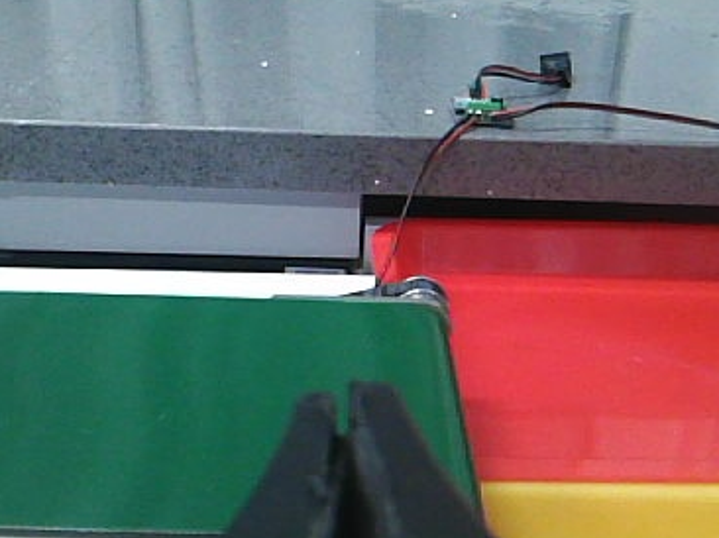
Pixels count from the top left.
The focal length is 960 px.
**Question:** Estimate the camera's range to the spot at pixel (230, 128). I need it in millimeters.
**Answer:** Roughly 564 mm from the viewpoint.

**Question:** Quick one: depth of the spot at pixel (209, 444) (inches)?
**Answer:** The depth is 13.1 in.

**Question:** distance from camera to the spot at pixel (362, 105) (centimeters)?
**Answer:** About 62.1 cm.

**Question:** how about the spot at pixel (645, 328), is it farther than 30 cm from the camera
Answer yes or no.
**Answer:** yes

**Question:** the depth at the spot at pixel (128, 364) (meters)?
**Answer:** 0.376 m, roughly.

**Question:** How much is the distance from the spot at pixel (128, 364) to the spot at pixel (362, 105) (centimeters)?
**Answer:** That's roughly 29.8 cm.

